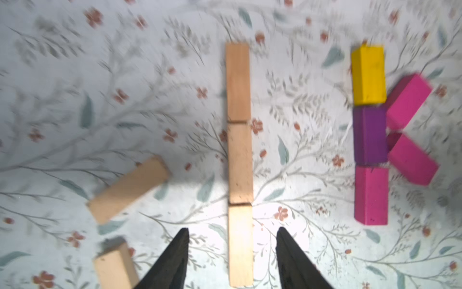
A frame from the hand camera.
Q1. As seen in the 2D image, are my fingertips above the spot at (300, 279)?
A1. Yes

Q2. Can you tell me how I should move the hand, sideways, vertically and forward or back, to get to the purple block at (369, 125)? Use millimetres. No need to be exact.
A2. Right 152 millimetres, then up 25 millimetres, then forward 104 millimetres

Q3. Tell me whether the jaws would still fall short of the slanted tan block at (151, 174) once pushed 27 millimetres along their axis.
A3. Yes

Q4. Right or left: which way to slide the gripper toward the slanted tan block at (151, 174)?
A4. Left

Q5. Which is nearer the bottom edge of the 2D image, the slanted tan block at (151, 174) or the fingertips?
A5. The fingertips

